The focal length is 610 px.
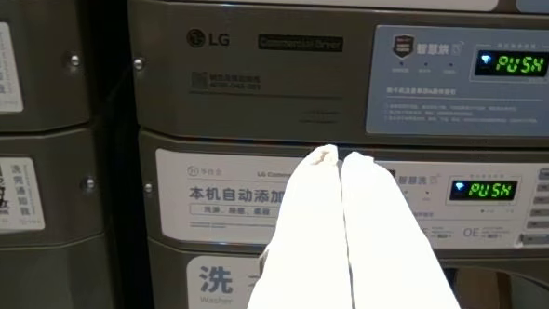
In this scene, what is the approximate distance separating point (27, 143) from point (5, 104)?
44mm

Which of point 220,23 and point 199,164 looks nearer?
point 220,23

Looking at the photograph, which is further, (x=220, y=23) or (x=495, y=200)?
(x=495, y=200)

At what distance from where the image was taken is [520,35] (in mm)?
562

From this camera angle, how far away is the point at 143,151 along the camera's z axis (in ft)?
2.11

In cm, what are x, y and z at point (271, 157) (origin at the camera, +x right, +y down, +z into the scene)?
(-0.3, 0.4, 61.4)

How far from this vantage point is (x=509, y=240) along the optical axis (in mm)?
655

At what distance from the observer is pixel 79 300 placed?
711 mm

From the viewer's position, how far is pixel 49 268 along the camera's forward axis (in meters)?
0.68

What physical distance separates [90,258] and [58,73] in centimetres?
21.8

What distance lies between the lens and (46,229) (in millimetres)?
658

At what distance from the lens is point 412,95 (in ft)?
1.91

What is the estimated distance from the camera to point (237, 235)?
2.146 ft

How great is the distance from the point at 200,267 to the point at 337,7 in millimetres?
315

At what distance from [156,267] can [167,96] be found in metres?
0.21

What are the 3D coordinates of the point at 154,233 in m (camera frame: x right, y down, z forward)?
(-0.132, 0.087, 0.672)

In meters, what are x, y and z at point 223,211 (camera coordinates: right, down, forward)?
(-0.053, 0.061, 0.643)

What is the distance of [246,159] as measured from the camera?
616 mm

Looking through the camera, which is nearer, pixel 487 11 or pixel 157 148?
pixel 487 11

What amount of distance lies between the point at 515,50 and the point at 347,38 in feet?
0.51

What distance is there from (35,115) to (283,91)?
24.3 centimetres
